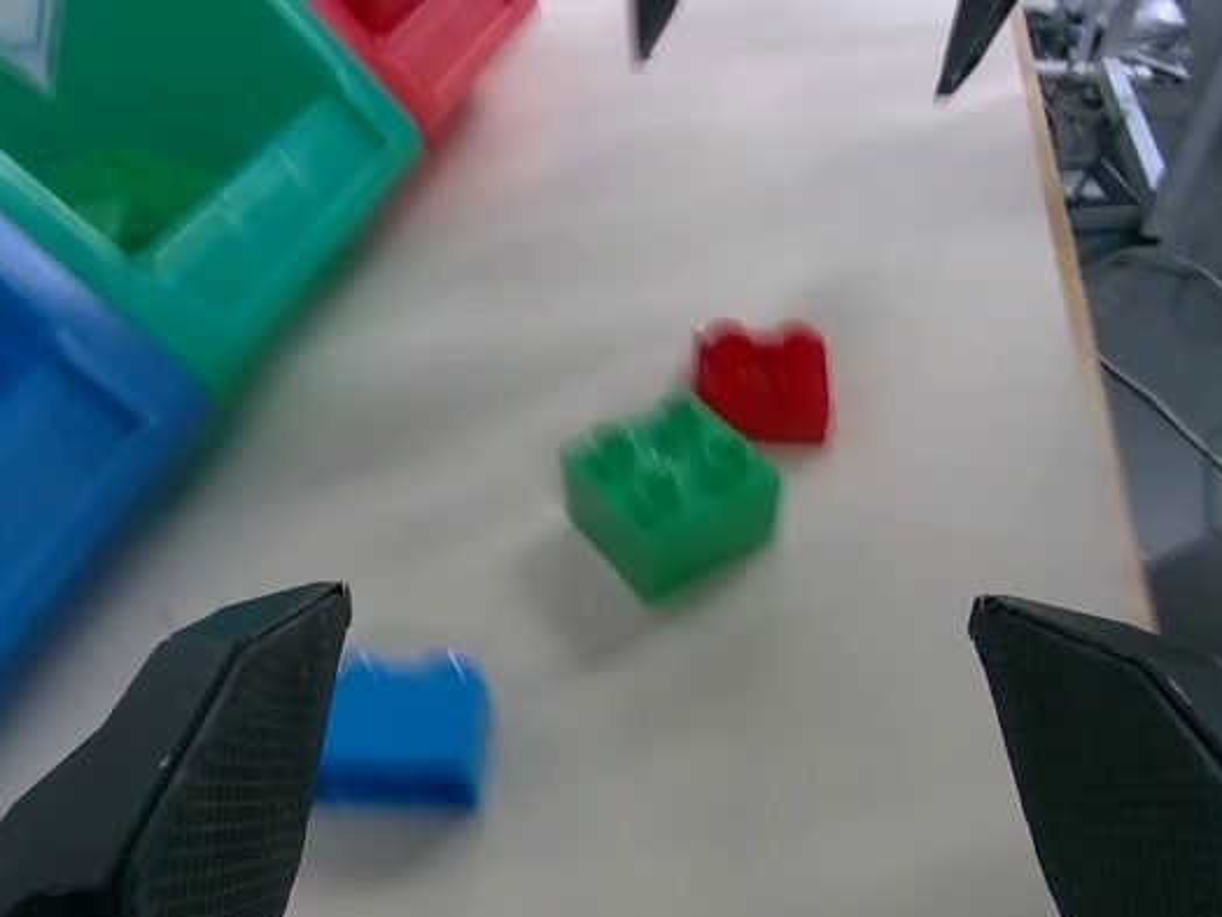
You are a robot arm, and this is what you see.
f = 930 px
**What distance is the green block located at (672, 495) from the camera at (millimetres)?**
179 mm.

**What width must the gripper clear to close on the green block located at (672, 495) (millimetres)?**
38 mm.

